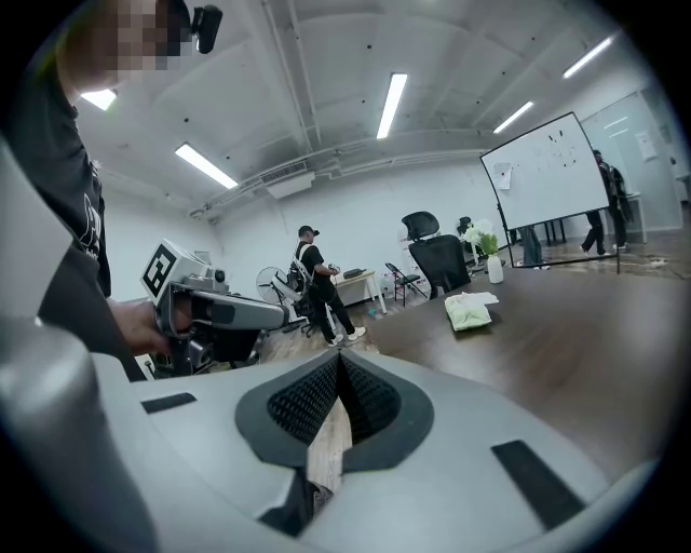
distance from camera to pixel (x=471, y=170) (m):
3.4
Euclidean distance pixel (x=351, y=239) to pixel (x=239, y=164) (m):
2.7
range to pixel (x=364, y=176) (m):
3.5
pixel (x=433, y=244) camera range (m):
1.0
